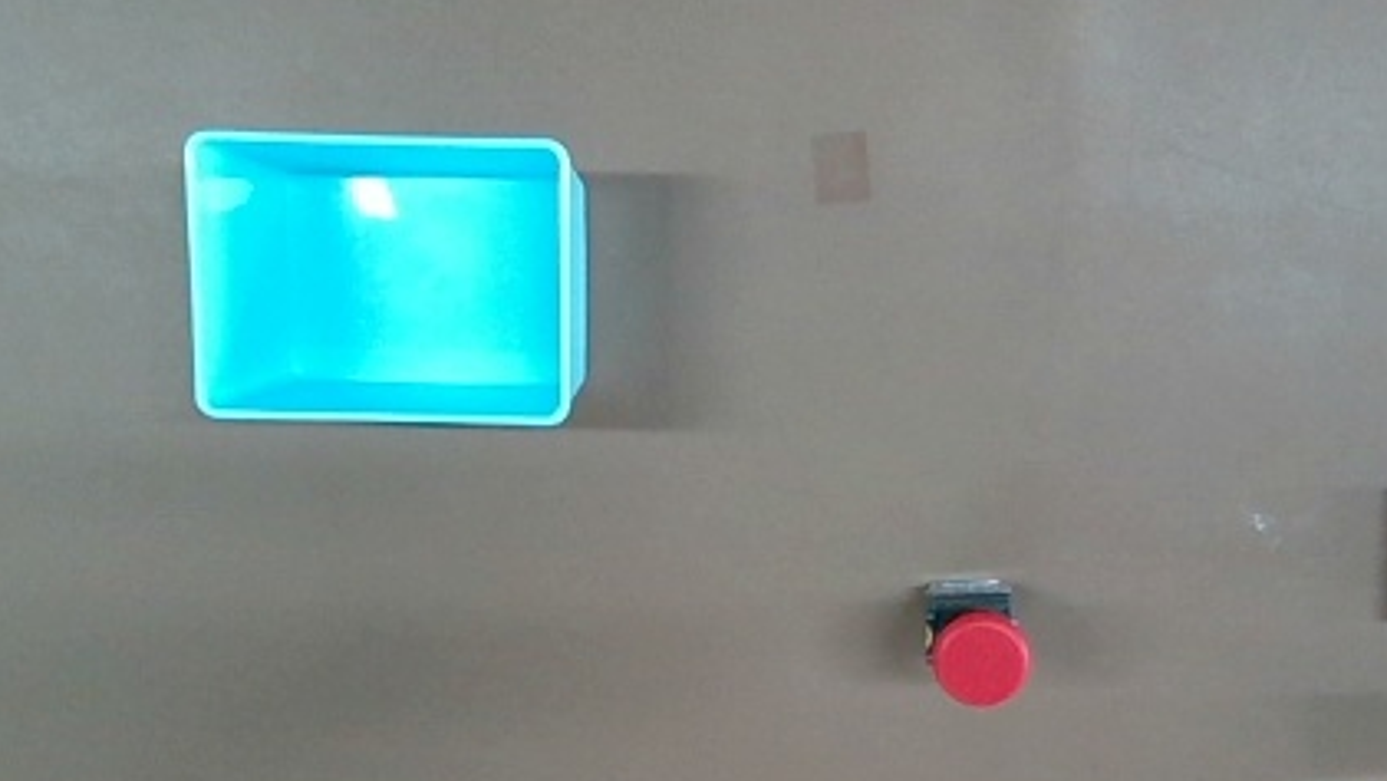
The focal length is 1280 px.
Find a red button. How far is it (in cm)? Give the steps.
Pixel: (983, 647)
Edges: (934, 659), (1029, 659)
Size in pixels = 1029 - 934 = 95 px
Physical size: about 3.8 cm
Distance = focal length * physical size / size in pixels = 1280 * 3.8 / 95 = 51.2 cm
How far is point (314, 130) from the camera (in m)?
0.546
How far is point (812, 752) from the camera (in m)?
0.591
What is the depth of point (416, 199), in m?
0.552
